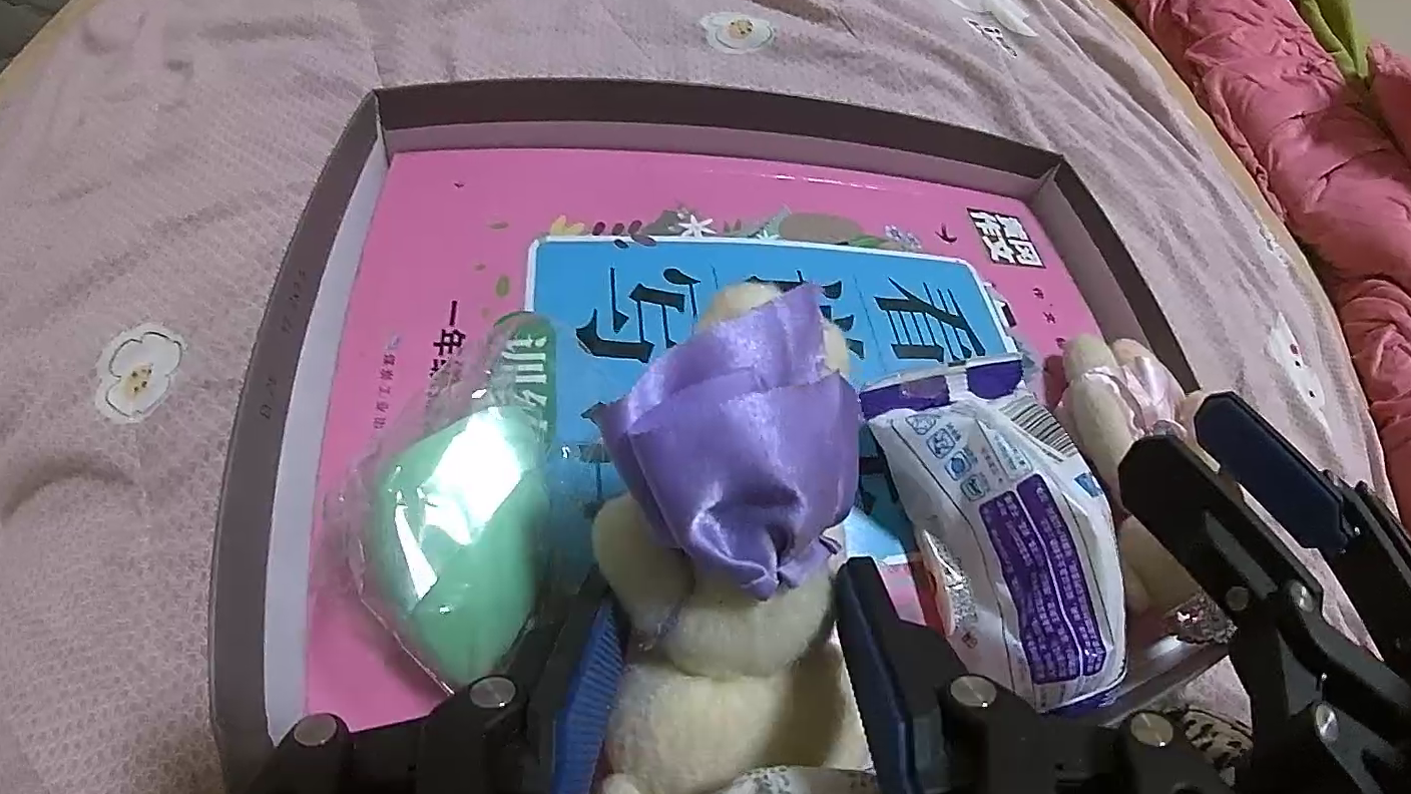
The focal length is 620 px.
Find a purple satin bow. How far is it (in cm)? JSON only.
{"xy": [731, 440], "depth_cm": 8.4}
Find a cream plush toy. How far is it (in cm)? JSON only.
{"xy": [742, 685], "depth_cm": 9.9}
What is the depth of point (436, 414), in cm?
11.2
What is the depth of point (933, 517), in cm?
15.8
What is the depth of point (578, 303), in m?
0.18
